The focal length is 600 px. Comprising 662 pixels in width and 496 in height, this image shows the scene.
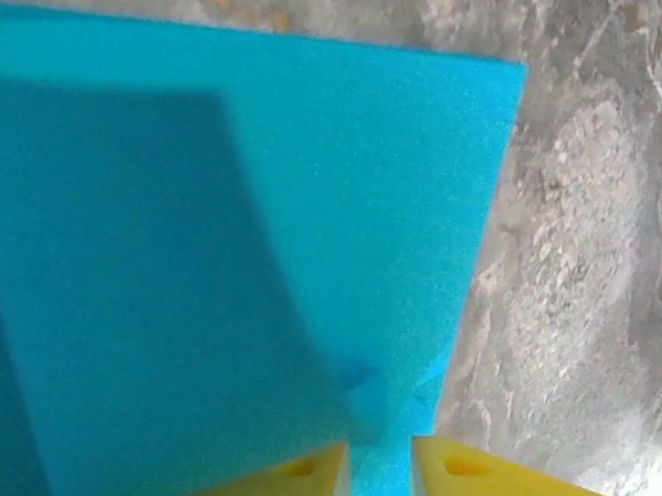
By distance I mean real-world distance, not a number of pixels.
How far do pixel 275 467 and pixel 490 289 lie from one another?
49 millimetres

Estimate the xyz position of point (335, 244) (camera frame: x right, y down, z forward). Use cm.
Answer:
(0.1, 0.0, 7.5)

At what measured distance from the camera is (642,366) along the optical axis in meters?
0.193

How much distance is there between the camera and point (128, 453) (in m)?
0.066

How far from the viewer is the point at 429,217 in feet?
0.280

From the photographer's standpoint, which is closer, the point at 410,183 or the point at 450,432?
the point at 410,183

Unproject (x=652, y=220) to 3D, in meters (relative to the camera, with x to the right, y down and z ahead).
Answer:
(0.082, -0.007, 0.148)

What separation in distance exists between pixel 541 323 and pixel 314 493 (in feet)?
0.241

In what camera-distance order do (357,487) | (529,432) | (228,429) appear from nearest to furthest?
(228,429) → (357,487) → (529,432)

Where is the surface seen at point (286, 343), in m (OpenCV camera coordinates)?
(-0.005, 0.012, 0.076)

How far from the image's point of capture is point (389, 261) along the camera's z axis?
8.3cm

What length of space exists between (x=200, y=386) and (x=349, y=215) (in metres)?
0.027

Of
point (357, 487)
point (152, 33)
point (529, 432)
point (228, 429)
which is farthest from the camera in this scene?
point (529, 432)

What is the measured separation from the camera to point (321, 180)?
2.74 inches

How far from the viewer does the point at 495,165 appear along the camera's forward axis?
0.299ft

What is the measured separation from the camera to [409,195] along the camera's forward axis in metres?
0.081

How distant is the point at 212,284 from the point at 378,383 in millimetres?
38

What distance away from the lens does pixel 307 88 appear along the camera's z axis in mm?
64

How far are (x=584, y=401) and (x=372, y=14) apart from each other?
13.9cm

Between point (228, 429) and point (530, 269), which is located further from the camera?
point (530, 269)

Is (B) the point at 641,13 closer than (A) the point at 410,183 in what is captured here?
No

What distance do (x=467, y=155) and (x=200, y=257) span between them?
4.2 cm

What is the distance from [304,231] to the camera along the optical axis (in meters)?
0.071
